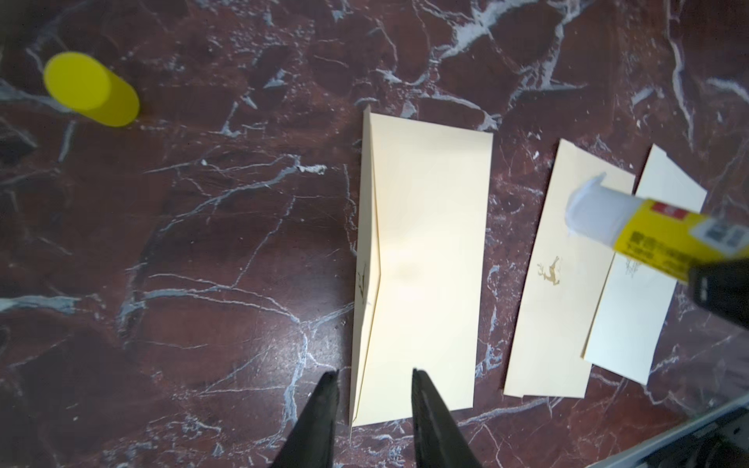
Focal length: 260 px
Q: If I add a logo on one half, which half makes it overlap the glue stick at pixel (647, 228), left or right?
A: right
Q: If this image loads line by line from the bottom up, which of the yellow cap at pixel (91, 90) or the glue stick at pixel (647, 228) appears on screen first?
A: the glue stick
